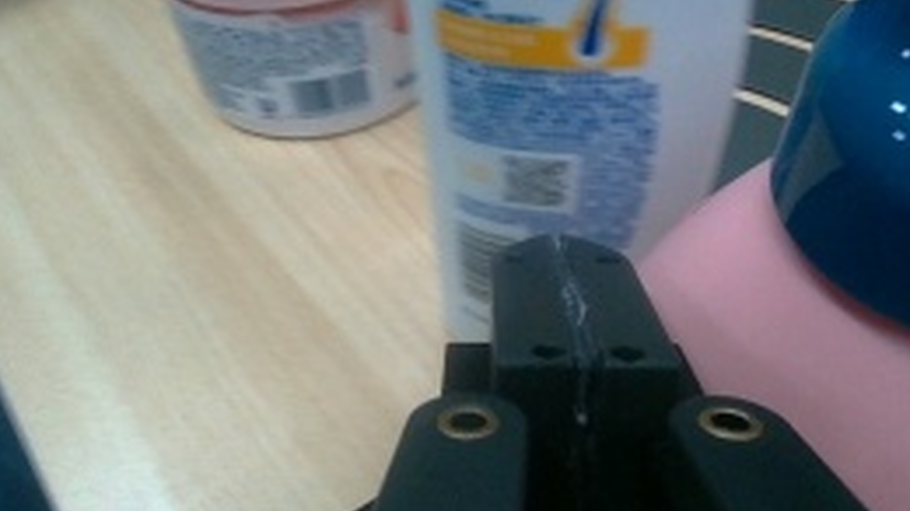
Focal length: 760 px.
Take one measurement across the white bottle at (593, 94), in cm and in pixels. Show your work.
True span ≈ 5.5 cm
Endpoints: (421, 94), (729, 94)
Apparent span = 729 − 421 = 308 px
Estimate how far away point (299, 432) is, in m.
0.190
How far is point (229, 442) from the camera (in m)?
0.189
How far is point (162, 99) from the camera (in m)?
0.277
